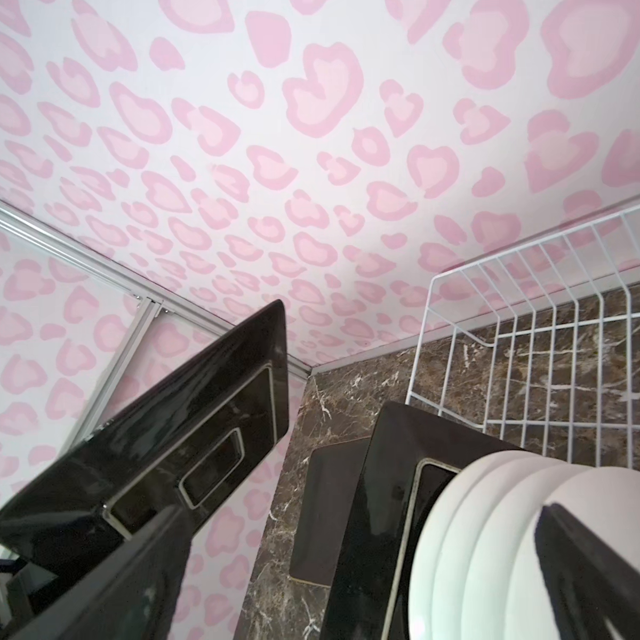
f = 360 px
Turning the camera which way, left or right, would fail to move the dark-backed square plate at (421, 447) toward the centre of the frame?
Left.
In which direction, right or left, would the dark-backed square plate at (421, 447) travel across the frame if it were brought toward the middle?
Left.
